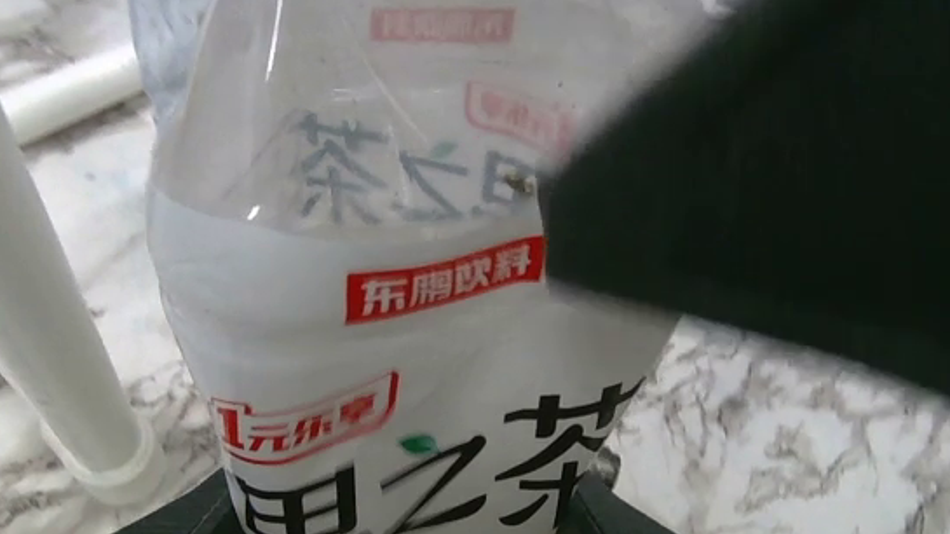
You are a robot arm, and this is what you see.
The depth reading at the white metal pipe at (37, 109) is 34 cm.
